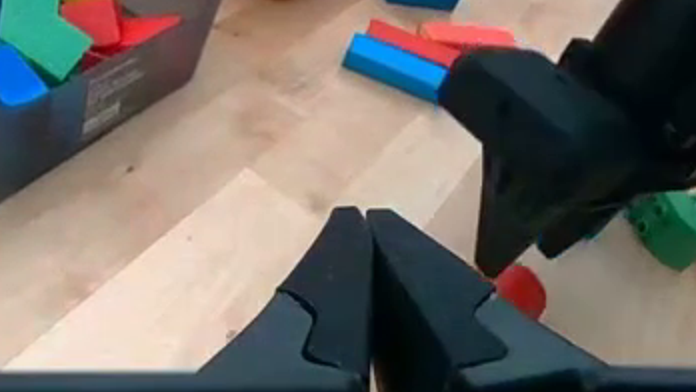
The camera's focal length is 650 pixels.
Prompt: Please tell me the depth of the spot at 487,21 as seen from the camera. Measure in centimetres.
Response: 53.1cm.

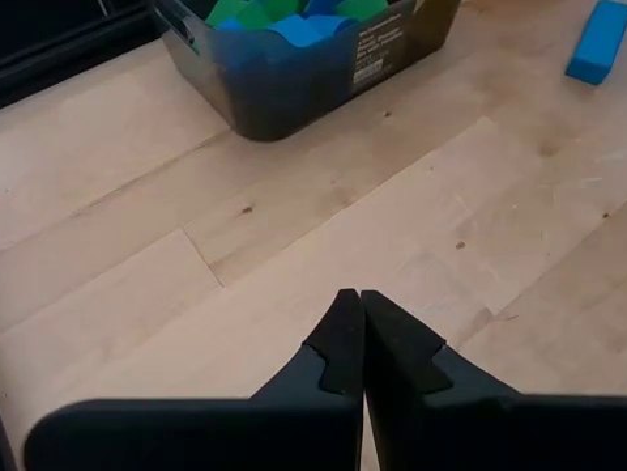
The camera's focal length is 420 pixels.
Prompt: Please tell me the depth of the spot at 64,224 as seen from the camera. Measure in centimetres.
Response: 24.1cm.

